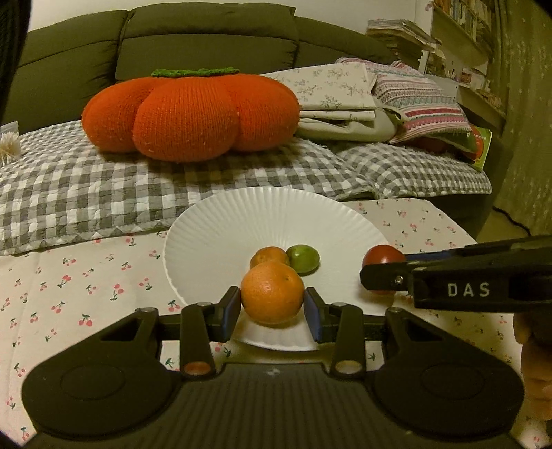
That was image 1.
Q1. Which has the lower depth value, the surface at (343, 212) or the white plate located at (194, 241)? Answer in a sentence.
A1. The nearer to the camera, of the surface at (343, 212) and the white plate located at (194, 241), is the white plate located at (194, 241).

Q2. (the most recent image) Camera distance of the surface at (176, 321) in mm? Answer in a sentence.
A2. Along the camera's viewing axis, the surface at (176, 321) is 96 millimeters out.

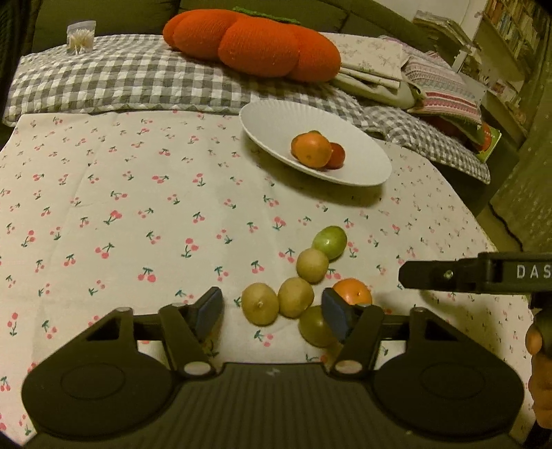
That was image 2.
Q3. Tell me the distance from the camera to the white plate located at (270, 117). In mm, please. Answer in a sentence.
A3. The white plate located at (270, 117) sits 346 millimeters from the camera.

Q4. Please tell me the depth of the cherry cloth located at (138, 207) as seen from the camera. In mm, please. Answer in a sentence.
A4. The cherry cloth located at (138, 207) appears at a camera distance of 208 millimeters.

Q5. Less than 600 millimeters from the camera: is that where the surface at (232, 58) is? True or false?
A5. True

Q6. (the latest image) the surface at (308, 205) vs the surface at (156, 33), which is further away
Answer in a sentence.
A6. Between the surface at (308, 205) and the surface at (156, 33), the object deeper in the scene is the surface at (156, 33).

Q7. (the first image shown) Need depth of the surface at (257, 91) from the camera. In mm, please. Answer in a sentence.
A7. In camera coordinates, the surface at (257, 91) has a depth of 308 millimeters.

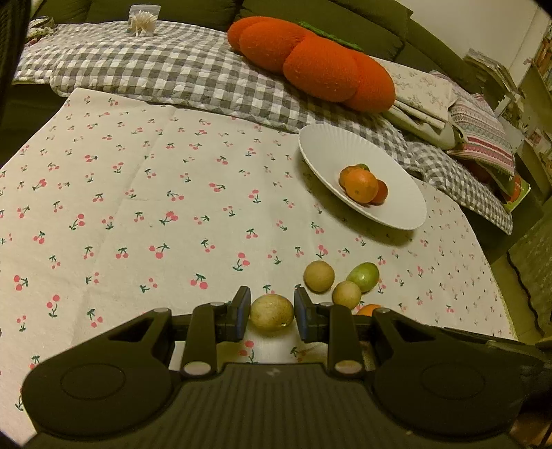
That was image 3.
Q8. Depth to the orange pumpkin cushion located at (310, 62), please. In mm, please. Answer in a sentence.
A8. Measured from the camera, the orange pumpkin cushion located at (310, 62) is 331 millimeters away.

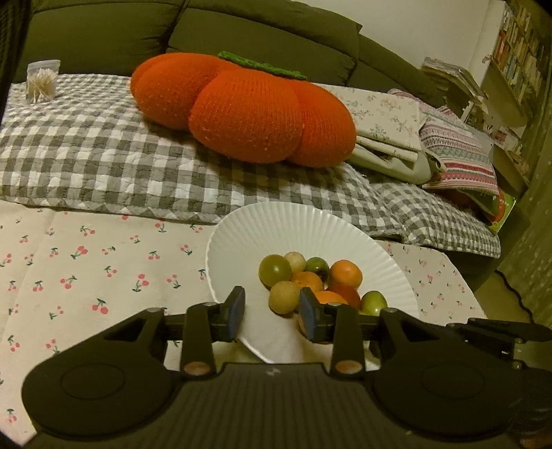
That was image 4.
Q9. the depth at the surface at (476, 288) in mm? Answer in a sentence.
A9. The depth of the surface at (476, 288) is 795 millimeters.

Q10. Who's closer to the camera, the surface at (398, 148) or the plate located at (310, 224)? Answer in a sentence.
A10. The nearer to the camera, of the surface at (398, 148) and the plate located at (310, 224), is the plate located at (310, 224).

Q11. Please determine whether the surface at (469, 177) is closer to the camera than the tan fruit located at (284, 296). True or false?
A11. False

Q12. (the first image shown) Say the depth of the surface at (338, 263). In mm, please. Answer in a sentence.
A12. The camera depth at the surface at (338, 263) is 254 millimeters.

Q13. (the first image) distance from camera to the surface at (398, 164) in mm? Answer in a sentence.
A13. The distance between the lens and the surface at (398, 164) is 454 millimeters.

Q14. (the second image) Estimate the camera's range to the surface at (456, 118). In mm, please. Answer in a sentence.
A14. The distance between the lens and the surface at (456, 118) is 589 millimeters.

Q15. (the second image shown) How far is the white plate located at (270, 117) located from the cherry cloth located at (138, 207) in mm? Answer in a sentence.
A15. The white plate located at (270, 117) and the cherry cloth located at (138, 207) sit about 230 millimeters from each other.

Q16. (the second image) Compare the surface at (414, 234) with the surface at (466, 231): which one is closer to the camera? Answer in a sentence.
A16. Between the surface at (414, 234) and the surface at (466, 231), the one more in the foreground is the surface at (414, 234).

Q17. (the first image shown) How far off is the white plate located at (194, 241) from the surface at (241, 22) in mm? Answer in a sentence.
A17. The distance separating the surface at (241, 22) and the white plate located at (194, 241) is roughly 785 millimeters.

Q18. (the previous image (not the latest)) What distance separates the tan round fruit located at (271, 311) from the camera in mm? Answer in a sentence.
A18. Seen from the camera, the tan round fruit located at (271, 311) lies at a depth of 150 millimeters.

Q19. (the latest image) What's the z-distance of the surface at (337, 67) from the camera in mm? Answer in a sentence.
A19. The distance between the lens and the surface at (337, 67) is 685 millimeters.

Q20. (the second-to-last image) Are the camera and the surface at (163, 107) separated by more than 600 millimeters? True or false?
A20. False

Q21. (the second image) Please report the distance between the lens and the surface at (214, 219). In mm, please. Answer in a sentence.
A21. Along the camera's viewing axis, the surface at (214, 219) is 221 millimeters out.

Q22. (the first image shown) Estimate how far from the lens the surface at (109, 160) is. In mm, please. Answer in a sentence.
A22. In camera coordinates, the surface at (109, 160) has a depth of 287 millimeters.

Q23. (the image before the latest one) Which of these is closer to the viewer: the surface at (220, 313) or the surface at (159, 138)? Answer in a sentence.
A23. Between the surface at (220, 313) and the surface at (159, 138), the one closer to the camera is the surface at (220, 313).

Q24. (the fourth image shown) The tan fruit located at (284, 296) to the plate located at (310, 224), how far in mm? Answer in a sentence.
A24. Taking depth into account, the tan fruit located at (284, 296) and the plate located at (310, 224) are 119 millimeters apart.

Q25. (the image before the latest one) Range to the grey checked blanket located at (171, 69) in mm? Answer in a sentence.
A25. The grey checked blanket located at (171, 69) has a depth from the camera of 318 millimeters.

